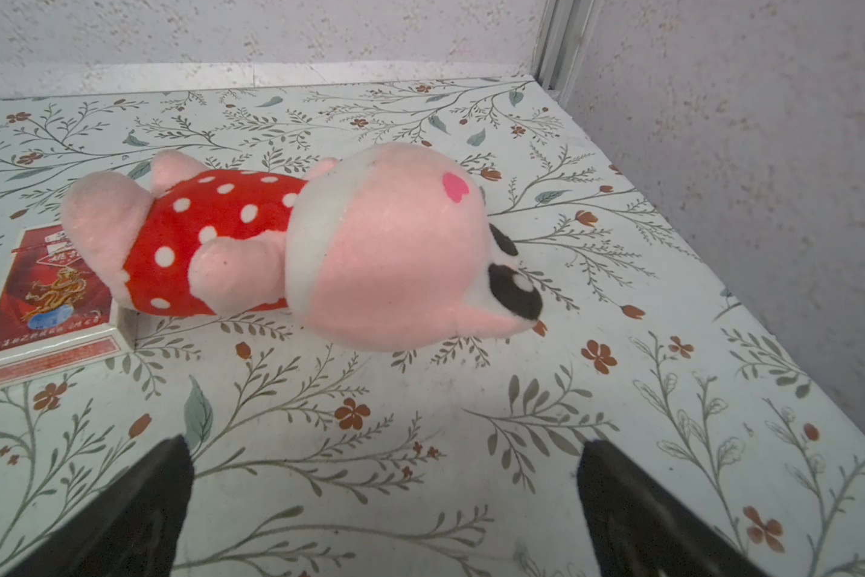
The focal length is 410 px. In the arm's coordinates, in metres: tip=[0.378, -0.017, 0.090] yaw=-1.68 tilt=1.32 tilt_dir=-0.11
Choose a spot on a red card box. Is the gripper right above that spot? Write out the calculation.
Red card box: at (51, 300)
Spot straight below the gripper: (383, 559)
Error right in the image ≈ -0.163 m
Error up in the image ≈ 0.094 m
Image right, in the arm's axes = (cos(yaw), sin(yaw)) = (cos(-1.68), sin(-1.68)) = (-0.109, -0.994)
Image up, in the arm's axes = (-sin(yaw), cos(yaw)) = (0.994, -0.109)
Move = error right × image right + error up × image up = -0.163 × (-0.109, -0.994) + 0.094 × (0.994, -0.109) = (0.111, 0.152) m
New position = tip + move = (0.378, -0.017) + (0.111, 0.152) = (0.489, 0.135) m
Distance to move = √(0.111² + 0.152²) = 0.188 m
Lined up (within 0.02 m)? 0.188 ≥ 0.02, so no
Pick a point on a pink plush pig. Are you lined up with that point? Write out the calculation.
Pink plush pig: at (345, 250)
Spot straight below the gripper: (383, 559)
Error right in the image ≈ -0.014 m
Error up in the image ≈ 0.073 m
Image right, in the arm's axes = (cos(yaw), sin(yaw)) = (cos(-1.68), sin(-1.68)) = (-0.109, -0.994)
Image up, in the arm's axes = (-sin(yaw), cos(yaw)) = (0.994, -0.109)
Move = error right × image right + error up × image up = -0.014 × (-0.109, -0.994) + 0.073 × (0.994, -0.109) = (0.074, 0.006) m
New position = tip + move = (0.378, -0.017) + (0.074, 0.006) = (0.452, -0.011) m
Distance to move = √(0.074² + 0.006²) = 0.074 m
Lined up (within 0.02 m)? 0.074 ≥ 0.02, so no
